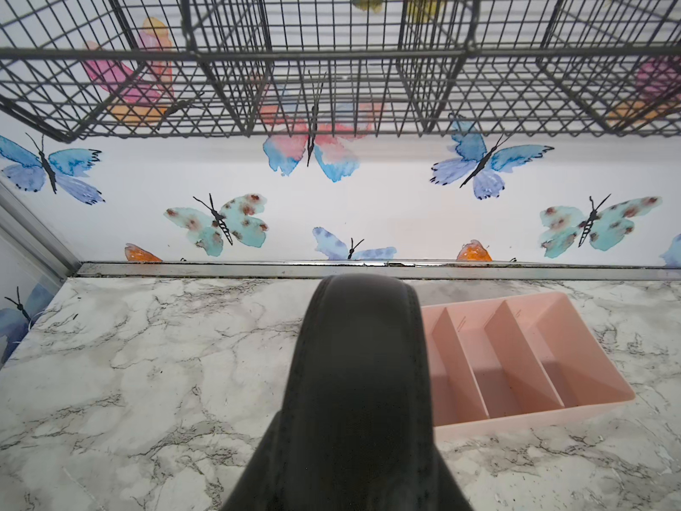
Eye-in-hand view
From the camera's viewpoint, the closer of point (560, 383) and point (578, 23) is point (578, 23).
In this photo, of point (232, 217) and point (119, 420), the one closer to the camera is point (119, 420).
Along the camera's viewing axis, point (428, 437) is 0.06 m out.
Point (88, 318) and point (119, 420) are 0.16 m apart.
